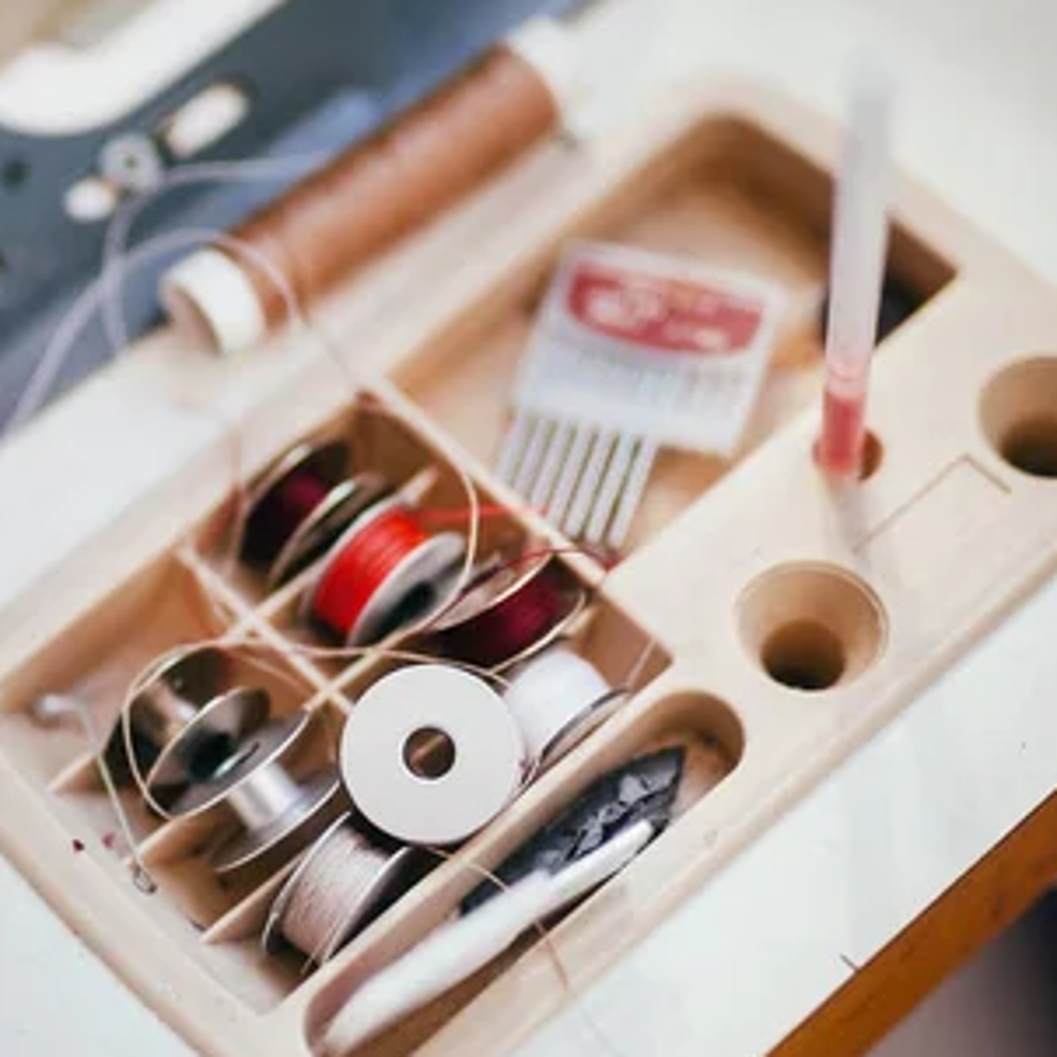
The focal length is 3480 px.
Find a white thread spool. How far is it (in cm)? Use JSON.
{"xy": [432, 754], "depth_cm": 41.7}
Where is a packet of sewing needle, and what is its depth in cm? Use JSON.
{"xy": [649, 348], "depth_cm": 44.8}
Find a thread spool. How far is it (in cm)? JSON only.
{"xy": [376, 190], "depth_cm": 45.1}
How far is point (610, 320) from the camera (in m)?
0.450
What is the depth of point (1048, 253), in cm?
44.8
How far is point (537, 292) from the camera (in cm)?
45.9
